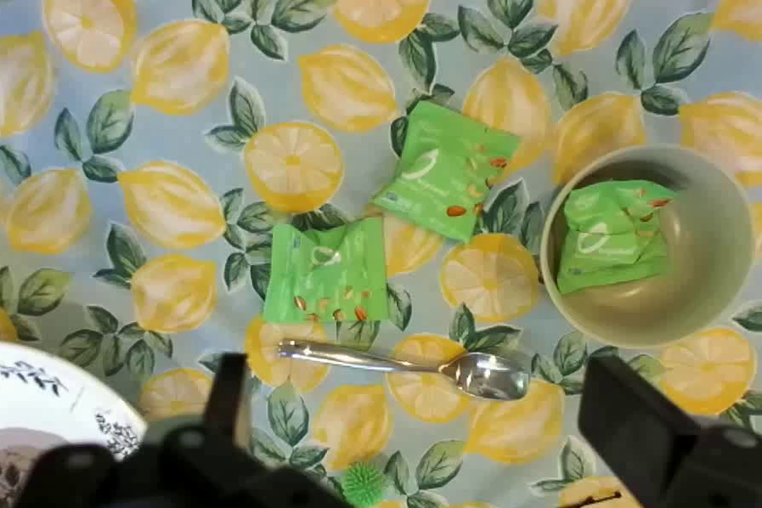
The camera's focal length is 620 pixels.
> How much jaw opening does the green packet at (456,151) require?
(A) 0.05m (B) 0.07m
B
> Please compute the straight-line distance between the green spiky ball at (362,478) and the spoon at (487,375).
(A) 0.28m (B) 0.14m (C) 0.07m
B
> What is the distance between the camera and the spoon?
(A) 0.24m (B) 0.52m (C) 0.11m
B
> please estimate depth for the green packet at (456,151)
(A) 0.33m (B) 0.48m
B
